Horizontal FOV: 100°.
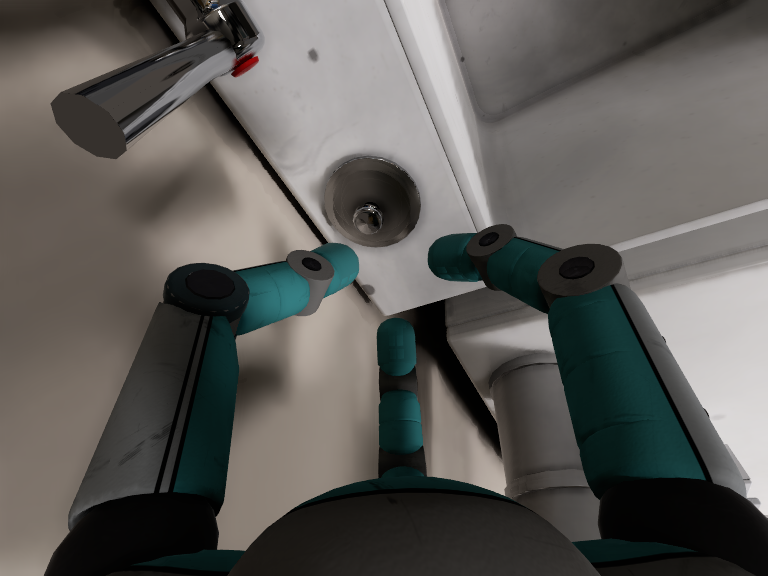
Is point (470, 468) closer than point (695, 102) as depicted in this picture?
No

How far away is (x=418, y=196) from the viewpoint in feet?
0.704

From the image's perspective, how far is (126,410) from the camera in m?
0.063

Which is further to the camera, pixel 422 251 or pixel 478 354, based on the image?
pixel 478 354

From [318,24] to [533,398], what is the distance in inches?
12.67

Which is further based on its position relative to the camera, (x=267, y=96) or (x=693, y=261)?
(x=693, y=261)

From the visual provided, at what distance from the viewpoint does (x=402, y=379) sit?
168mm

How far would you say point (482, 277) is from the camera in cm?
13.4

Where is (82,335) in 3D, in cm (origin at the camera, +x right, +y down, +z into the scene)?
(-10.5, 1.7, 11.2)

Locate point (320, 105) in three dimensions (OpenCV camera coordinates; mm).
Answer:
(-37, -107, 189)

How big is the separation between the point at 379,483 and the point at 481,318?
0.313m

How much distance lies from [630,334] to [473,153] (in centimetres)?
25.0

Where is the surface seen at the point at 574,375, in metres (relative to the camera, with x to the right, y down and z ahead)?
(0.043, 0.020, 0.072)

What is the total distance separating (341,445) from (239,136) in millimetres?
220

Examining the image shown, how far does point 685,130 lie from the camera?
0.878 feet

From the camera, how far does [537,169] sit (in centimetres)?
33.4

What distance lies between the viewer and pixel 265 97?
190 millimetres

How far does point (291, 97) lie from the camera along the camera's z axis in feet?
0.617

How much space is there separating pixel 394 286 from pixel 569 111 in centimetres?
31.3

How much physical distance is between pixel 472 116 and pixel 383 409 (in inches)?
15.18

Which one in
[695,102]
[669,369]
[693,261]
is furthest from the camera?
[695,102]

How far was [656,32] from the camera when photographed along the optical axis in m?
0.380

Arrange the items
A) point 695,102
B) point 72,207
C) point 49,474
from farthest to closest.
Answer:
point 695,102 > point 72,207 > point 49,474
